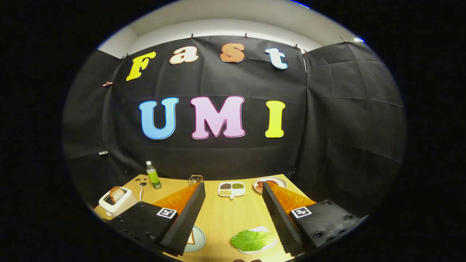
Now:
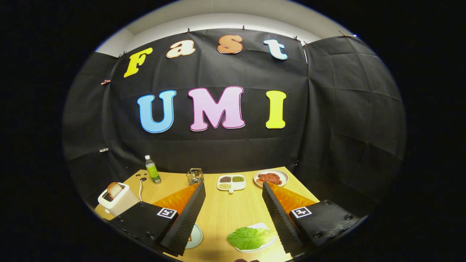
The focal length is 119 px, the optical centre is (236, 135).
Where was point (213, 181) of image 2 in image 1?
[214, 187]
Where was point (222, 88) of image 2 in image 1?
[224, 98]
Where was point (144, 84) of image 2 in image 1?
[147, 89]
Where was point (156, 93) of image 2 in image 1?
[159, 99]
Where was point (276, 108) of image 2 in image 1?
[275, 118]
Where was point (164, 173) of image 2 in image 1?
[165, 178]
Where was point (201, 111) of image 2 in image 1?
[203, 120]
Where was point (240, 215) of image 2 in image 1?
[241, 220]
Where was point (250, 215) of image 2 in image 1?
[251, 219]
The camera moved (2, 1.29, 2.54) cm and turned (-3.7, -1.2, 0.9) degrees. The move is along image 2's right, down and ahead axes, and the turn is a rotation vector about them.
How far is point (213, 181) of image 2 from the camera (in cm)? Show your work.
Same point in image 1: (214, 187)
Lens distortion: too large to triangulate
Depth by eye ≈ 69.1 cm
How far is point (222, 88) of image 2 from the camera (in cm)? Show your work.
Same point in image 1: (224, 98)
Lens distortion: too large to triangulate
Depth by eye ≈ 72.9 cm
